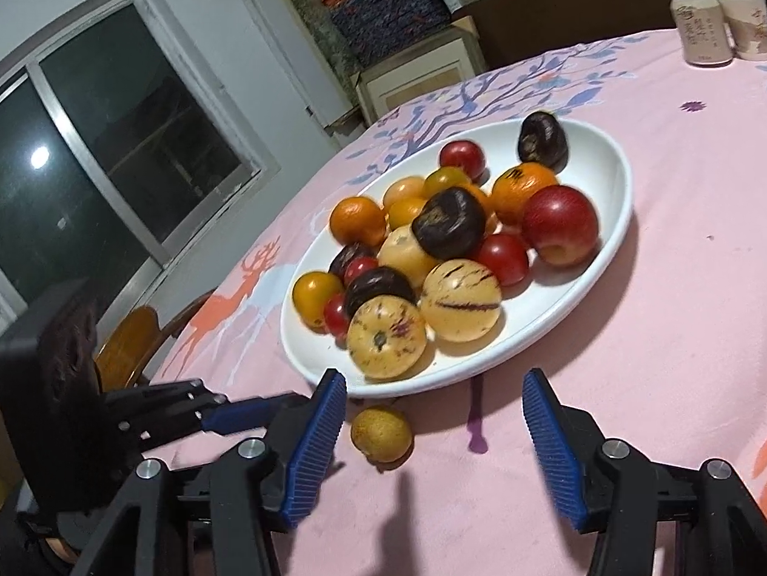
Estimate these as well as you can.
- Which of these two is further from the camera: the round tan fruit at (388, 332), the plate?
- The plate.
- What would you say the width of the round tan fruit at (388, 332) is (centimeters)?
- About 4.2 centimeters.
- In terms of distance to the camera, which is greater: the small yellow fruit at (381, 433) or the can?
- The can.
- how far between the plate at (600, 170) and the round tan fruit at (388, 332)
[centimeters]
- About 16.2 centimeters.
